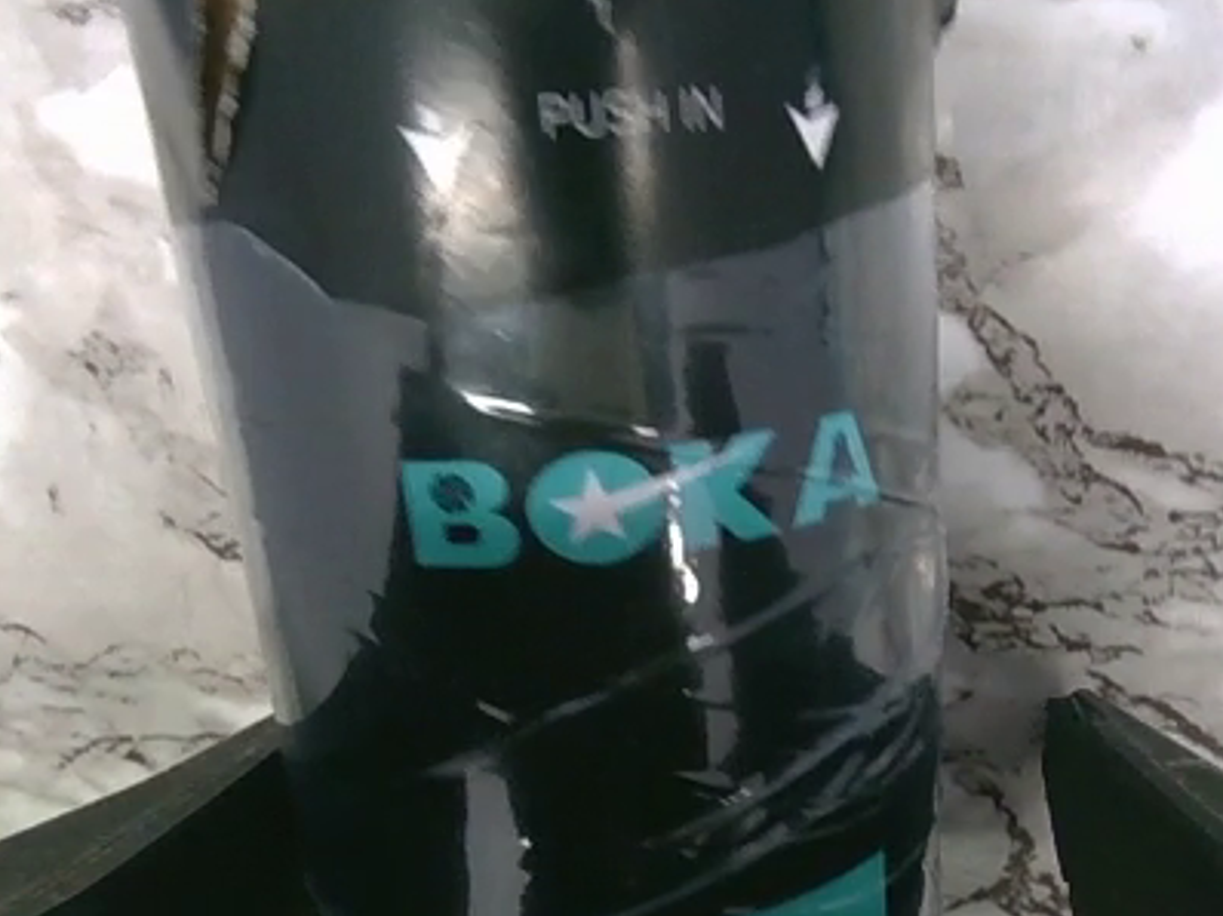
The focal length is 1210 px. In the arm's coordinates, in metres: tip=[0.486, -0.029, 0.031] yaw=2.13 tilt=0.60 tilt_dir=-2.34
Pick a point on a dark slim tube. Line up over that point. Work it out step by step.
Dark slim tube: pixel (539, 112)
Where the gripper would land: (703, 716)
Offset right in the image: about 0.003 m
Offset up in the image: about 0.067 m
Image right, in the arm's axes = (cos(yaw), sin(yaw)) = (cos(2.13), sin(2.13)) = (-0.531, 0.848)
Image up, in the arm's axes = (-sin(yaw), cos(yaw)) = (-0.848, -0.531)
Move = offset right * image right + offset up * image up = 0.003 * (-0.531, 0.848) + 0.067 * (-0.848, -0.531) = (-0.058, -0.033) m
Goal = tip + move = (0.486, -0.029) + (-0.058, -0.033) = (0.428, -0.062) m
Length of the move = sqrt((-0.058)^2 + (-0.033)^2) = 0.067 m
Lined up before moving (within 0.02 m)? 0.067 >= 0.02, so no
